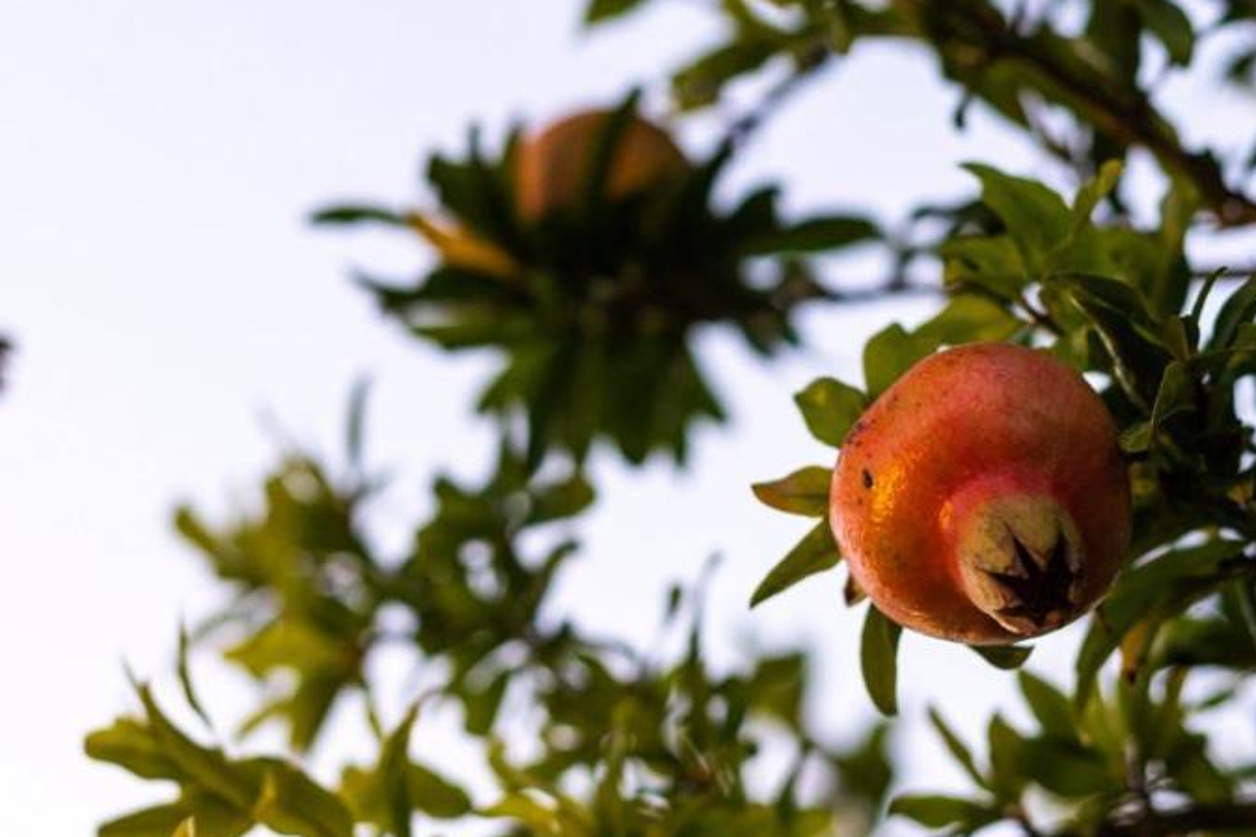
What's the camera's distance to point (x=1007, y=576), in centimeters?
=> 77.6 cm.
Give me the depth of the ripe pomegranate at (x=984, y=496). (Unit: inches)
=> 30.6 in.
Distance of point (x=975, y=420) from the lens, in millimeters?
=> 782 mm.
